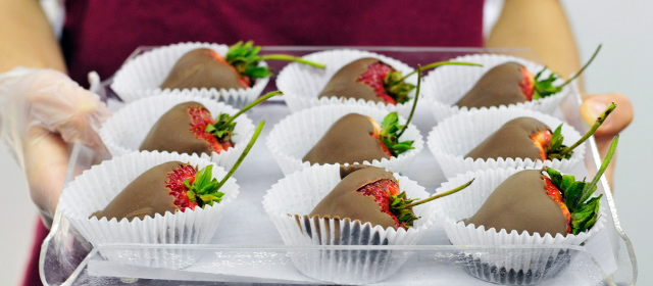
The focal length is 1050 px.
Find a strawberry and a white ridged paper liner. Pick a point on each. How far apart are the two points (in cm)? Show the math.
Strawberry: at (168, 189), depth ≈ 40.2 cm
White ridged paper liner: at (147, 228), depth ≈ 39.7 cm
Difference across the image ≈ 1.6 cm
Depth difference = 40.2 - 39.7 = 0.5 cm
Straight-line distance = √(difference across the image² + depth difference²) = √(1.6² + 0.5²) = 1.7 cm
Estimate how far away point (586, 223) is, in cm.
38.5
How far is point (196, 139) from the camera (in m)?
0.448
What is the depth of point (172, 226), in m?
0.400
